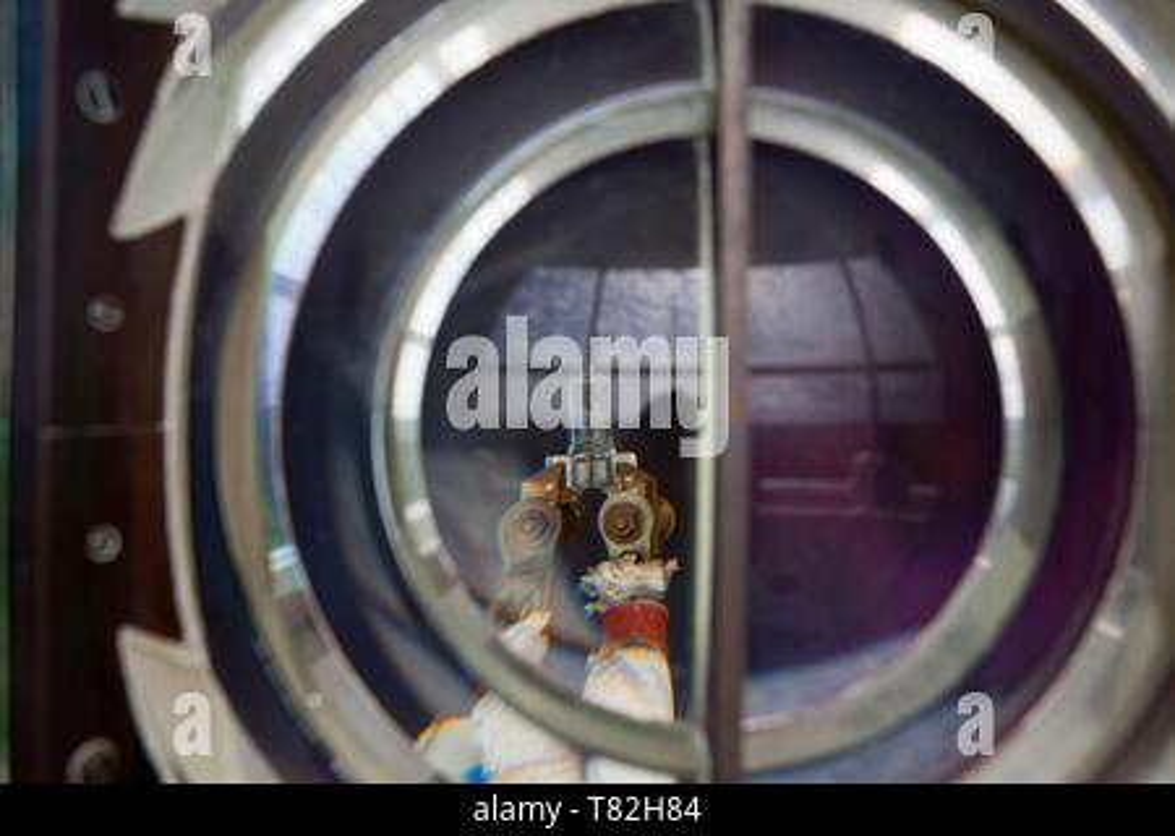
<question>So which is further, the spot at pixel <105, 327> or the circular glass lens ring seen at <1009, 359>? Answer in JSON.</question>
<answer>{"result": "circular glass lens ring seen at <1009, 359>"}</answer>
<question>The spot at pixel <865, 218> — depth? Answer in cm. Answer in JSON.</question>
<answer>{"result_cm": 42.2}</answer>
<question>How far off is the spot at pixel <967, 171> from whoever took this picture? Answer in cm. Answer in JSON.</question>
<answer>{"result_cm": 41.9}</answer>
